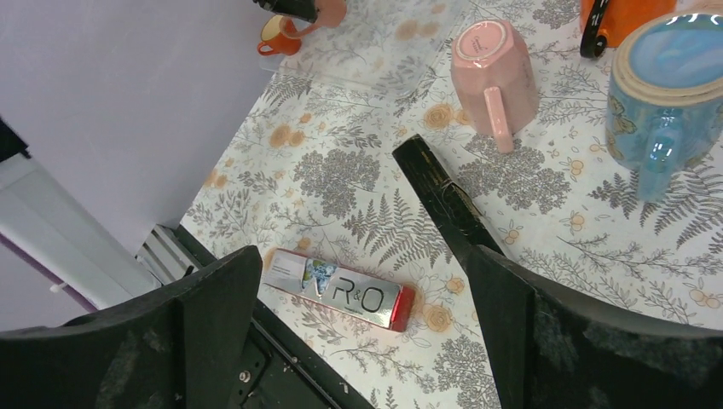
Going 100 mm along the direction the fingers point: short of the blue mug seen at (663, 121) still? Yes
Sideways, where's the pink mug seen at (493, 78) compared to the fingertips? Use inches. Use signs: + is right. +4.9
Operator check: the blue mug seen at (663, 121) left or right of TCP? right
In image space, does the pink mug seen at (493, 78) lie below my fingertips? No
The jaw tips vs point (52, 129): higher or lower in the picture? Lower
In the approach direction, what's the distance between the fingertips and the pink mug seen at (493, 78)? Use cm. 24.0
